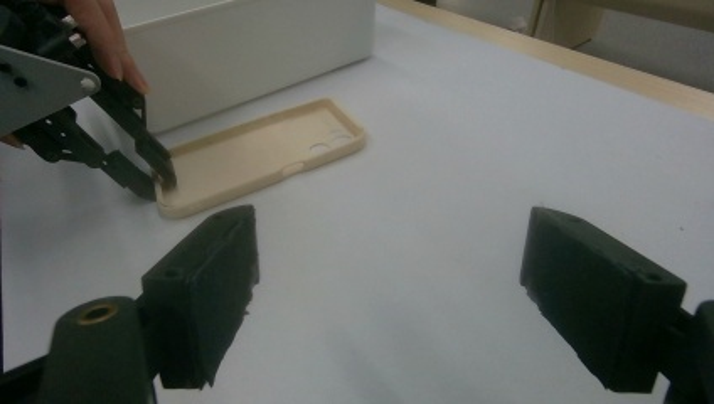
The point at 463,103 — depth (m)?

0.342 m

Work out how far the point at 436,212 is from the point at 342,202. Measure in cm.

6.6 cm

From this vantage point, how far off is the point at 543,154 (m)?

0.284 m

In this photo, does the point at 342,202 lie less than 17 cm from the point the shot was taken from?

no

